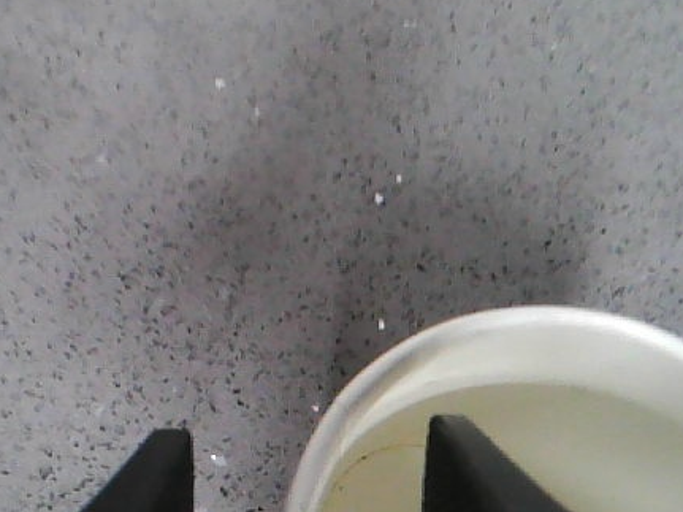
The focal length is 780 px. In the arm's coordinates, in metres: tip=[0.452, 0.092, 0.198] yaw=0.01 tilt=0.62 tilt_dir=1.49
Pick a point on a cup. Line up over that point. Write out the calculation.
Cup: pixel (637, 430)
Spot straight below the gripper: (311, 467)
Error right in the image: about 0.064 m
Error up in the image: about 0.007 m
Image right, in the arm's axes = (cos(yaw), sin(yaw)) = (cos(0.01), sin(0.01)) = (1.000, 0.010)
Image up, in the arm's axes = (-sin(yaw), cos(yaw)) = (-0.010, 1.000)
Move = error right * image right + error up * image up = 0.064 * (1.000, 0.010) + 0.007 * (-0.010, 1.000) = (0.064, 0.008) m
Goal = tip + move = (0.452, 0.092) + (0.064, 0.008) = (0.516, 0.100) m
Distance to move = sqrt(0.064^2 + 0.008^2) = 0.064 m
Lined up to begin with (within 0.02 m)? 0.064 >= 0.02, so no
